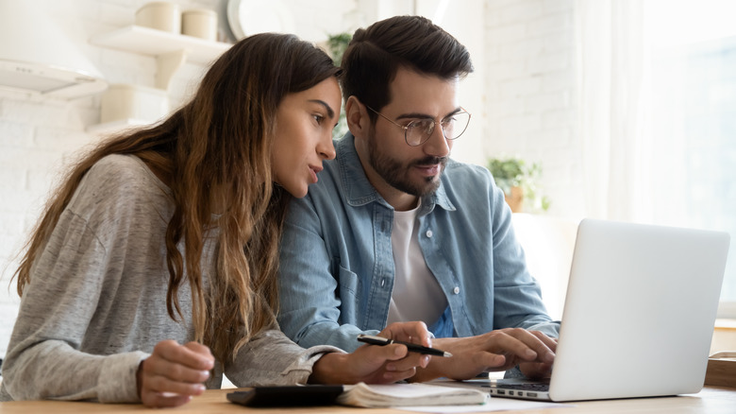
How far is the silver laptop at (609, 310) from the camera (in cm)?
102.1
